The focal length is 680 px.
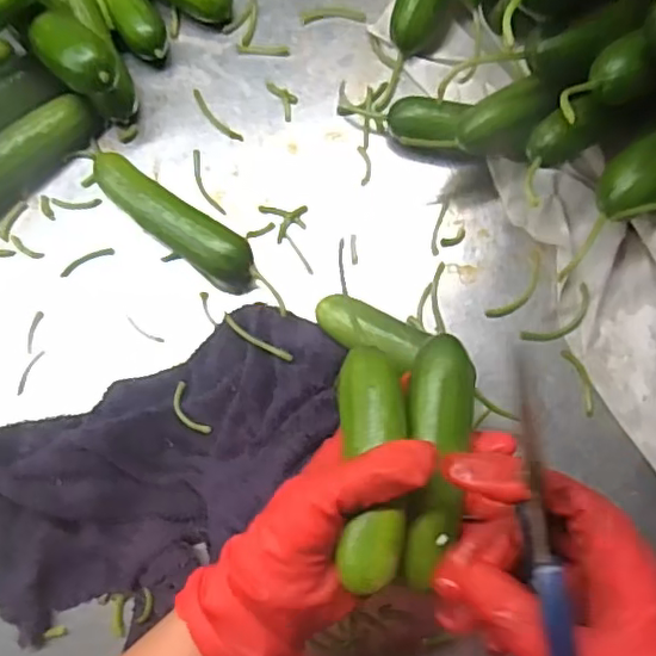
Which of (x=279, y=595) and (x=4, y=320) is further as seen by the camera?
(x=4, y=320)

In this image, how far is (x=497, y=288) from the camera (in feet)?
1.510

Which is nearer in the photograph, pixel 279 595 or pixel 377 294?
pixel 279 595

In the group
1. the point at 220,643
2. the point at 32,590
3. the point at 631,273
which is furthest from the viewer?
the point at 631,273

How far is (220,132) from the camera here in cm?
48.9

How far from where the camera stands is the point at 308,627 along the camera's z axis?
318 mm

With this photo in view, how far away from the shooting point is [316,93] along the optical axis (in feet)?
1.617

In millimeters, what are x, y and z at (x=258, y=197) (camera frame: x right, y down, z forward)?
(-48, -87, 477)

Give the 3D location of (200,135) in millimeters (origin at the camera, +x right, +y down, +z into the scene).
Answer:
(-89, -132, 490)

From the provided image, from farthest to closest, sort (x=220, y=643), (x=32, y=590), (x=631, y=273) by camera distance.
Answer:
(x=631, y=273)
(x=32, y=590)
(x=220, y=643)

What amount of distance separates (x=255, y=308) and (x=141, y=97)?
177 millimetres

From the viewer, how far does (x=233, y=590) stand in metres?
0.307

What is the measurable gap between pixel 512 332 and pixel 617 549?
0.211 metres

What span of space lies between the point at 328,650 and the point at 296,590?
0.120 meters

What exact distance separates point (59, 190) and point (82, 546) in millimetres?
246

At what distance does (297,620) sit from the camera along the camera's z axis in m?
0.313

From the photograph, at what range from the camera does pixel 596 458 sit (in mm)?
427

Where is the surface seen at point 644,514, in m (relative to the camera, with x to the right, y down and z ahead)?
(0.198, 0.118, 0.420)

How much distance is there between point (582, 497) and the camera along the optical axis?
266 millimetres

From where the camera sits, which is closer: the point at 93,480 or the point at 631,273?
the point at 93,480

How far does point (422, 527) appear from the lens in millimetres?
328

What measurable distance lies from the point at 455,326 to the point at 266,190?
0.159 m

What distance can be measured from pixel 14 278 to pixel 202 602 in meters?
0.280
